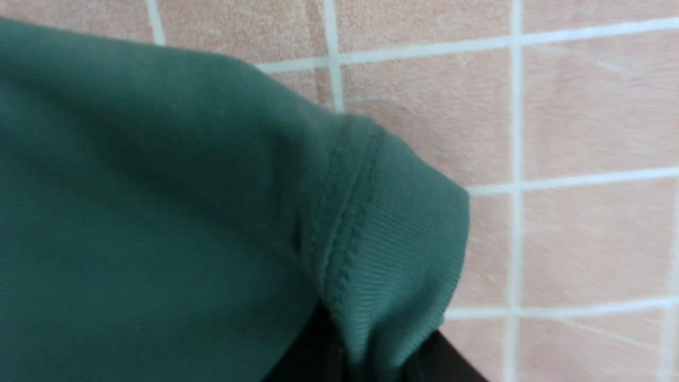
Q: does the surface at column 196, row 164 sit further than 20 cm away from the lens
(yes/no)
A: No.
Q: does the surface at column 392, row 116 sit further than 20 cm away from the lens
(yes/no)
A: No.
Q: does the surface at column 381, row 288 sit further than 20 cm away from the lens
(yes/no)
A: No.
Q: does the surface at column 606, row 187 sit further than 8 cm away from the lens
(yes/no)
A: Yes.
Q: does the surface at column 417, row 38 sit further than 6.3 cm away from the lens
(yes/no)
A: Yes.
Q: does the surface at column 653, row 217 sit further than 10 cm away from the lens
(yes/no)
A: Yes.
